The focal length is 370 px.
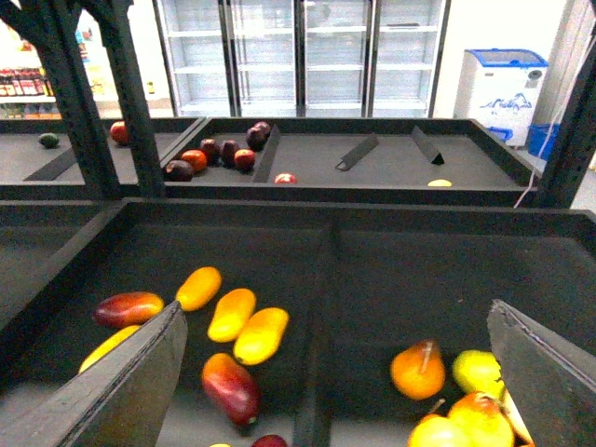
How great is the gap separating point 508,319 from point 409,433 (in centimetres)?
50.4

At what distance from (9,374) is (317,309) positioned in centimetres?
52.2

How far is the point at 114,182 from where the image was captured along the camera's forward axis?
38.93 inches

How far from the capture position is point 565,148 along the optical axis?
872 millimetres

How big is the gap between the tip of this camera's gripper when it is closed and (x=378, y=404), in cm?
52.2

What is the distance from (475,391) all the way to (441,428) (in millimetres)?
119

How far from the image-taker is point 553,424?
78 mm

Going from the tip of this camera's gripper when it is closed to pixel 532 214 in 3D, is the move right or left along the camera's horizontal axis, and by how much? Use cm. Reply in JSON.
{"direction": "right", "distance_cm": 55.5}

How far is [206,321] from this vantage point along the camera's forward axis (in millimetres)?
688

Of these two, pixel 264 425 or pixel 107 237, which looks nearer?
pixel 264 425

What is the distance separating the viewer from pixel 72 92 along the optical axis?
81.5cm

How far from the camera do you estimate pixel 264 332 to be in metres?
0.615

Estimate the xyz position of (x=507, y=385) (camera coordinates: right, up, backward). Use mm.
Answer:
(52, -39, -91)

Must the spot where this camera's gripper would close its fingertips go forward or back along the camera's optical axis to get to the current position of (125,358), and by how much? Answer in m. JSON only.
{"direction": "back", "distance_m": 0.026}

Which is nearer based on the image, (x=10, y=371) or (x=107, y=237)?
(x=10, y=371)

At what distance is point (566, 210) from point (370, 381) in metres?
0.683

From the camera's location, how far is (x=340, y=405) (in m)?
0.547

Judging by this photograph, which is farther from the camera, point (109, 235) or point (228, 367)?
point (109, 235)

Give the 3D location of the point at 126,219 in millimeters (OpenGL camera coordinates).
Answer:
(-443, 22, -950)

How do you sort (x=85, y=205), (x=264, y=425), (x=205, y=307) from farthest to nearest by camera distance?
(x=85, y=205)
(x=205, y=307)
(x=264, y=425)

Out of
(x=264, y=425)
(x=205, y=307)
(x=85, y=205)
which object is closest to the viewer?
(x=264, y=425)

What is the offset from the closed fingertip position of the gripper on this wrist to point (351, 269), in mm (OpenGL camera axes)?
(109, -70, -722)

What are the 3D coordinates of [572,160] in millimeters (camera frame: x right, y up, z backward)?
(656, 162, -880)

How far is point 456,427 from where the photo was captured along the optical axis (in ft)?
1.446

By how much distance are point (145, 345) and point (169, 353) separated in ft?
0.034

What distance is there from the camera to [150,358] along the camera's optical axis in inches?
3.21
